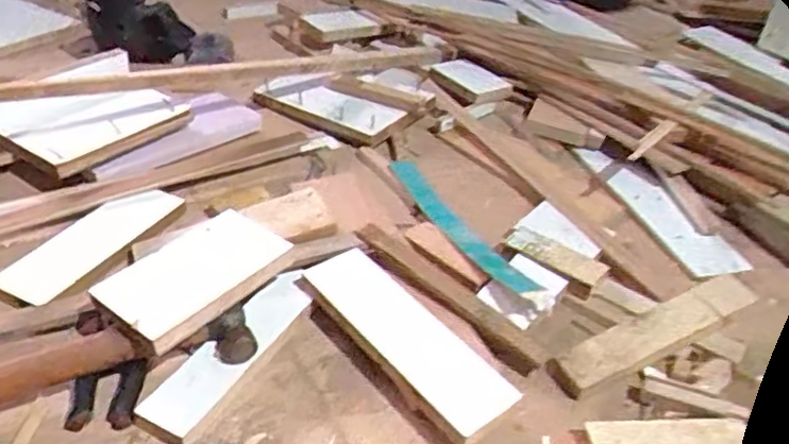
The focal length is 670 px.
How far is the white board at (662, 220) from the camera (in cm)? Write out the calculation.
Endpoints: (586, 149), (727, 274)
Actual span ~ 22.4 cm
Span in pixels = sqrt((727 - 586)**2 + (274 - 149)**2) = 188 px
Depth = focal length * actual span / span in pixels = 670 * 22.4 / 188 = 79.8 cm
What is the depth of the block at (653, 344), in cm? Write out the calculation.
Endpoints: (557, 381), (748, 288)
Actual span ~ 19.0 cm
Span in pixels = sqrt((748 - 557)**2 + (381 - 288)**2) = 212 px
Depth = focal length * actual span / span in pixels = 670 * 19.0 / 212 = 60.0 cm
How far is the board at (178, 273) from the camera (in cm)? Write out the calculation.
Endpoints: (115, 326), (262, 224)
Actual span ~ 15.2 cm
Span in pixels = sqrt((262 - 115)**2 + (326 - 224)**2) = 179 px
Depth = focal length * actual span / span in pixels = 670 * 15.2 / 179 = 56.9 cm
